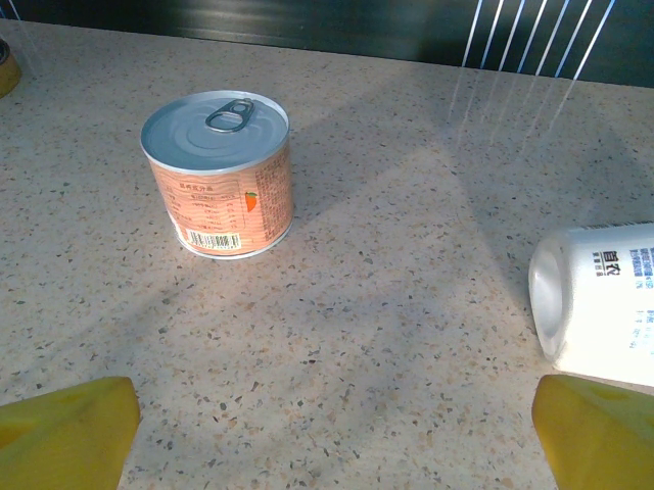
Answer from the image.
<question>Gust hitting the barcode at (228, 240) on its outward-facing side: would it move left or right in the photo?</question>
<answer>right</answer>
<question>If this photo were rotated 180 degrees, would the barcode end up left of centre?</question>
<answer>no</answer>
